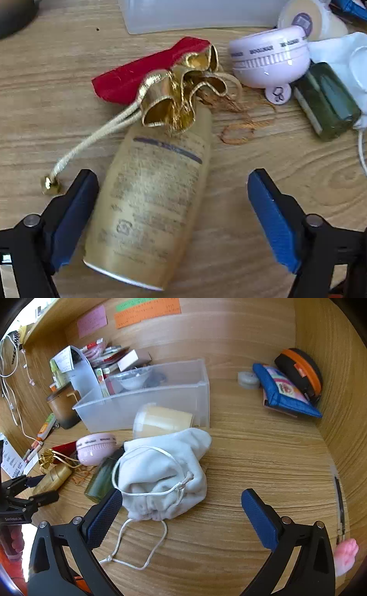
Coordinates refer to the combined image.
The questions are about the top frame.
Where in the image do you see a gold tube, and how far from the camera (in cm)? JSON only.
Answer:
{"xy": [152, 200], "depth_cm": 9.8}

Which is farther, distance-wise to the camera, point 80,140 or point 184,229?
point 80,140

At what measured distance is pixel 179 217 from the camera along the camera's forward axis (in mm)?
101

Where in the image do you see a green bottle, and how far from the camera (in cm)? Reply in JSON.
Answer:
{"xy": [326, 102], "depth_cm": 15.1}

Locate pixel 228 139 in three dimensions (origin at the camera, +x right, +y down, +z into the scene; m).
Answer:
(0.030, -0.006, 0.155)

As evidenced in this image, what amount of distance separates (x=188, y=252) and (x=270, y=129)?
0.10 meters

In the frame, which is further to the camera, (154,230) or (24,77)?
(24,77)

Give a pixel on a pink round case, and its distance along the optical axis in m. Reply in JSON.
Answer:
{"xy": [268, 59], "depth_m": 0.144}

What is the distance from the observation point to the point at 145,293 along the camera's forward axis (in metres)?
0.10

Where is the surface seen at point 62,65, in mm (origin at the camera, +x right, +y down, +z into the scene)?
(-95, -62, 160)

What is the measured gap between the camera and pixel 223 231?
125mm

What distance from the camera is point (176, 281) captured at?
0.354 ft

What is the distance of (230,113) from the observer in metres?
0.17

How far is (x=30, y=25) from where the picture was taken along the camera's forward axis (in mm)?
177

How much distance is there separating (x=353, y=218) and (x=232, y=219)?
0.10m

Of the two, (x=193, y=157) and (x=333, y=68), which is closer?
(x=193, y=157)

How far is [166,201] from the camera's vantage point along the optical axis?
10.0cm

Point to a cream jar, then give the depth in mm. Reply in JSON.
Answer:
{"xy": [309, 15], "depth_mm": 182}

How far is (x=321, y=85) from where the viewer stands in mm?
155

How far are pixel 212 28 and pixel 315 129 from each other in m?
0.14

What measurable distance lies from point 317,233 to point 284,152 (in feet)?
0.31
